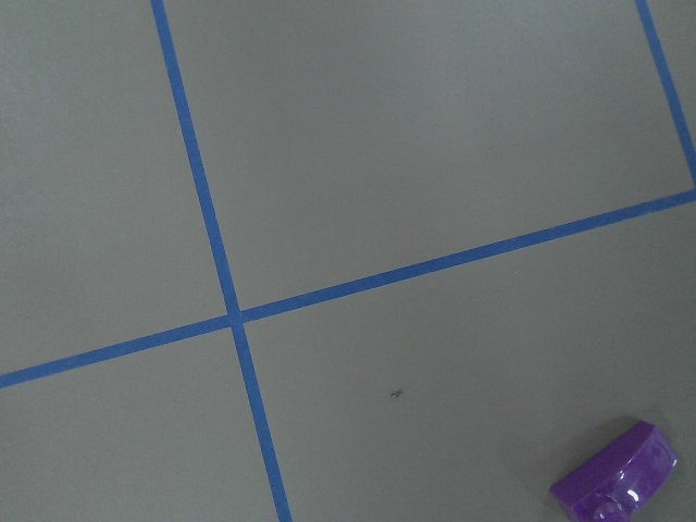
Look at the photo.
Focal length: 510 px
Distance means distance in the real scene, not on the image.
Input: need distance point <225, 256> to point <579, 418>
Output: 12.2 inches
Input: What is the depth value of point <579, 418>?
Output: 15.9 inches
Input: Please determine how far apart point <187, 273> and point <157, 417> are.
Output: 4.5 inches
